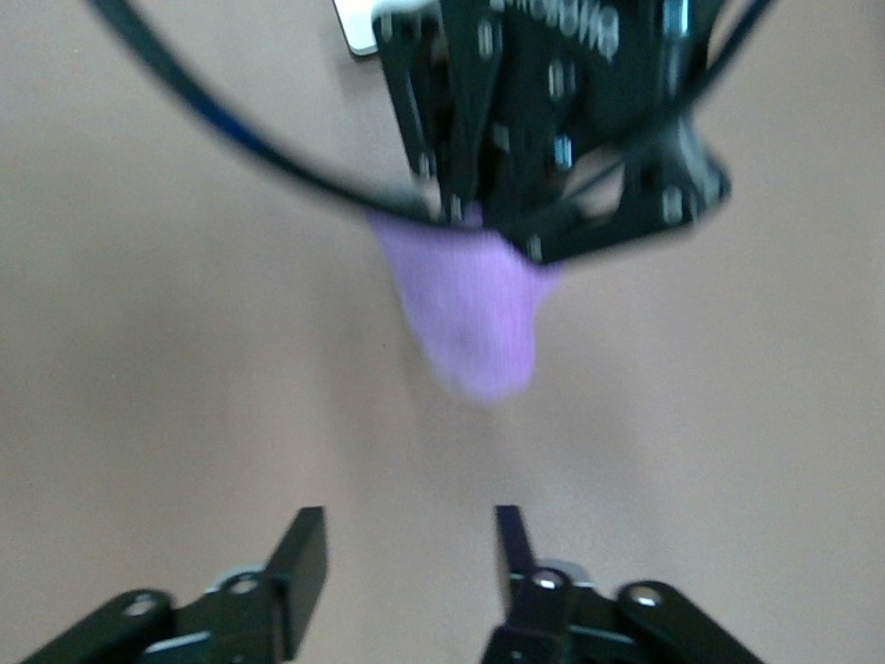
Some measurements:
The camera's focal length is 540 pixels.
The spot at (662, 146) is 29.5 cm above the table.
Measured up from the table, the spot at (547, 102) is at 28.3 cm.
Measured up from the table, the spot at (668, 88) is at 30.7 cm.
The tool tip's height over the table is 27.0 cm.
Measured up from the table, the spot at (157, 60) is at 31.8 cm.
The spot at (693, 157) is 29.6 cm above the table.
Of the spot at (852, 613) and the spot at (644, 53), the spot at (852, 613) is lower.
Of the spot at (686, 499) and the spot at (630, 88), the spot at (686, 499) is lower.
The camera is 44.1 cm above the table.
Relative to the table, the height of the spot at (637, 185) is 28.4 cm.
